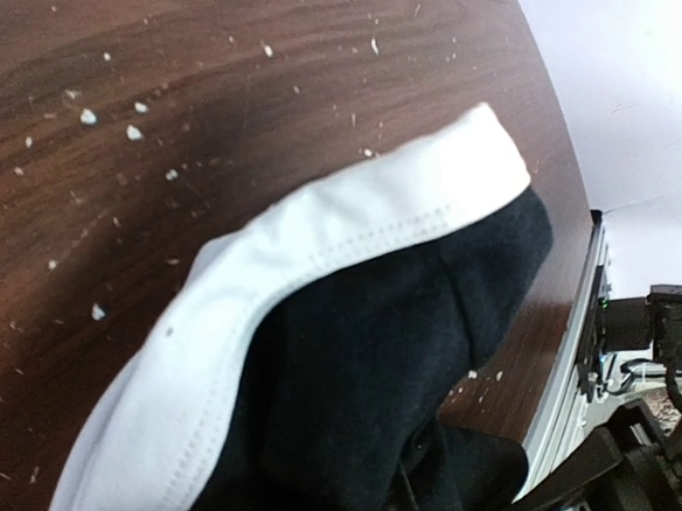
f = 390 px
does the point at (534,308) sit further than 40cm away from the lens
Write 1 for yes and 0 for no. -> 0
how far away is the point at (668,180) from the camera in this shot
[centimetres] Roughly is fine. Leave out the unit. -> 43
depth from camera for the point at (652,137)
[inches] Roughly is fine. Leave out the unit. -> 16
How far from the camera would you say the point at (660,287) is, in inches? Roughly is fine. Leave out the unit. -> 13
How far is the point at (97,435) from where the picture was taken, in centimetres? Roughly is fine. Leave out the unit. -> 6
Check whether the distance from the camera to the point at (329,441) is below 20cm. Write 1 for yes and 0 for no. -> 1
